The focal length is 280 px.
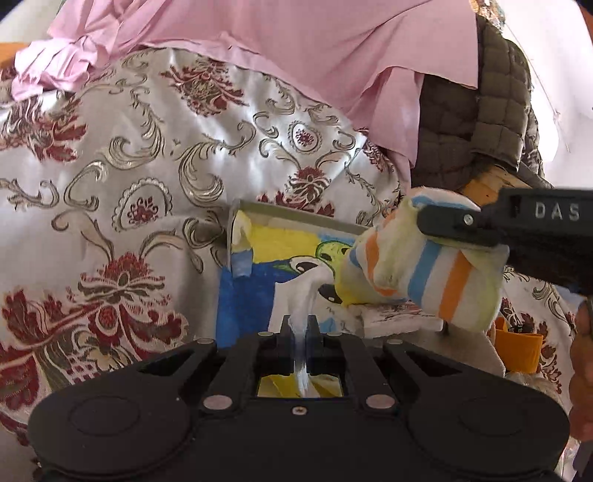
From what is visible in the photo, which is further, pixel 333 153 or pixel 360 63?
pixel 360 63

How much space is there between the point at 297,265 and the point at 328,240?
7.5cm

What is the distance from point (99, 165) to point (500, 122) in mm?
781

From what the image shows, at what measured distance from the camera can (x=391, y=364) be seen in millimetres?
83

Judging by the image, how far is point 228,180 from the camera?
317 millimetres

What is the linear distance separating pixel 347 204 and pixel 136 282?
33.5cm

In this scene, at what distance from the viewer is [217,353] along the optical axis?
0.295 ft

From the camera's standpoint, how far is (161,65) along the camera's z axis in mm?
355

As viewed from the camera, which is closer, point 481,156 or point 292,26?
point 481,156

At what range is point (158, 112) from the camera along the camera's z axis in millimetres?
298

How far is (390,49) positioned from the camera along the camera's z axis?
0.588 meters

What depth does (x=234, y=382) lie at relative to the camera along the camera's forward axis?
0.068 meters

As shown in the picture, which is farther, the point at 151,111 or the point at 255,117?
the point at 255,117

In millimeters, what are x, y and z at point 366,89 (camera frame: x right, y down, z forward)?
(187, -469, 664)

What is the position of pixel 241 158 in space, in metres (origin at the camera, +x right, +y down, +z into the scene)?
(-0.078, -0.129, 0.346)

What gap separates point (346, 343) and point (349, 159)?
1.322ft

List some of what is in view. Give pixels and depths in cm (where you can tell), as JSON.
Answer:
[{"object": "thin white tissue", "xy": [306, 297]}, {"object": "towel", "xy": [426, 267]}, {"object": "dark quilted jacket", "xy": [493, 122], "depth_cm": 50.0}, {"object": "folded white cloth", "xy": [400, 319]}, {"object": "orange container", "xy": [519, 345], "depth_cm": 20.4}]
